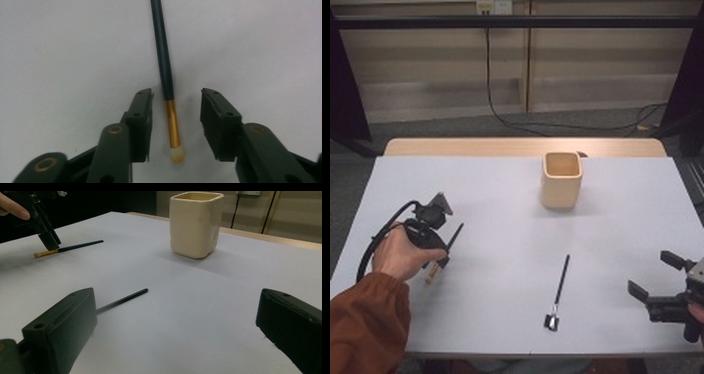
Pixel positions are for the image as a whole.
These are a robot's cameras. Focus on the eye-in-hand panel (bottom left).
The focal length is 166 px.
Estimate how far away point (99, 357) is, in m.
0.176
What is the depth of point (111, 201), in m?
1.019
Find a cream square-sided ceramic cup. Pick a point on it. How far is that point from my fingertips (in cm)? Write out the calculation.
Where the fingertips would meet: pixel (173, 291), depth ≈ 11.2 cm
Cream square-sided ceramic cup: pixel (194, 223), depth ≈ 28.6 cm
Ahead = object depth - fingertip depth = 28.6 - 11.2 = 17.4 cm
Right of the fingertips ≈ 5.1 cm
Down from the fingertips ≈ -10.8 cm
Total distance = √(ahead² + right² + down²) = √(17.4² + 5.1² + (-10.8)²) = 21.1 cm
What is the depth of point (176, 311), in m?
0.224
